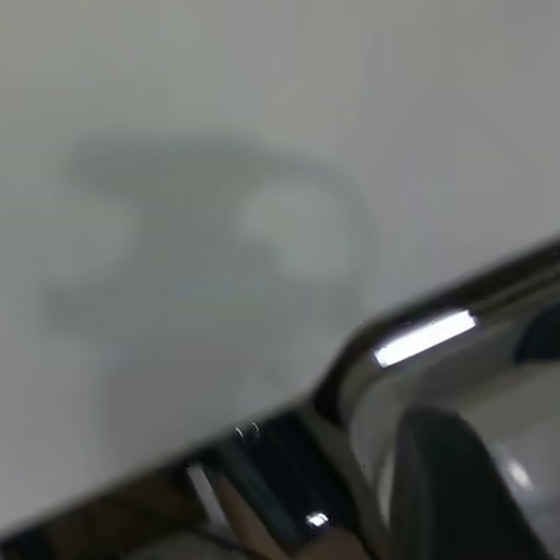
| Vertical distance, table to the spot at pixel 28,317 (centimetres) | 0.0 |
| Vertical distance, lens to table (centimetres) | 49.1 |
